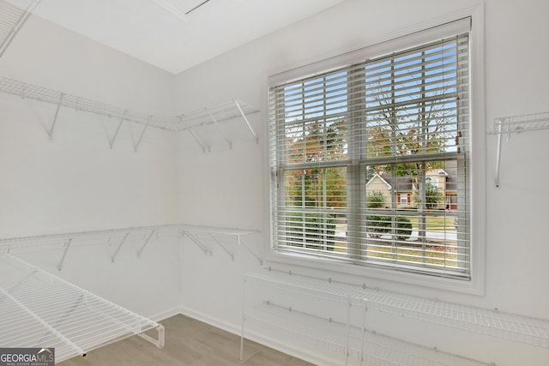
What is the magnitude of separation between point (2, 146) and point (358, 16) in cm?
257

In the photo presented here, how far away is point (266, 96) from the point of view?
2.42 metres

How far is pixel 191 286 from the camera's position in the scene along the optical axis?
118 inches

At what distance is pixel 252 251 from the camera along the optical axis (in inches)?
98.7

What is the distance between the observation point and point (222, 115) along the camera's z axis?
2.75 m

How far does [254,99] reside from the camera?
99.2 inches

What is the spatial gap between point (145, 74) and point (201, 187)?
1226 mm

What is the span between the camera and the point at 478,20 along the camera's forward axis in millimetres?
1585

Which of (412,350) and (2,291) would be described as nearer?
(2,291)

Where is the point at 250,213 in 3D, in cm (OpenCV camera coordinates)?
(-20, 26, 254)

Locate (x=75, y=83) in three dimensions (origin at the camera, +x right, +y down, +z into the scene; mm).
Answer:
(-1617, -807, 2416)

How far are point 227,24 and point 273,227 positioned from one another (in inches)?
63.9

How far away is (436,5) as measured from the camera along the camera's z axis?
1.72 m

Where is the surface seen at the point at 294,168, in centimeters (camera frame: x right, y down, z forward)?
(16, -11, 234)

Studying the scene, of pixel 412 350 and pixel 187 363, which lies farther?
pixel 187 363

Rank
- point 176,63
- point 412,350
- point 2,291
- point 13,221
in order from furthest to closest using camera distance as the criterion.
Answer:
point 176,63
point 13,221
point 412,350
point 2,291

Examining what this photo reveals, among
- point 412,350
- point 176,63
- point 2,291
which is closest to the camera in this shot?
point 2,291

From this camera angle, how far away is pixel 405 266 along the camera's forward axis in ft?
6.08

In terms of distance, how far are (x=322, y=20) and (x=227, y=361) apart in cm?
258

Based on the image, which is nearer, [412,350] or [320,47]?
[412,350]

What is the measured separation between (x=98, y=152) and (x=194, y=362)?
1.86m

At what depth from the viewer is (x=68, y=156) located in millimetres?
2354

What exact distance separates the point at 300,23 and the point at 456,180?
155cm
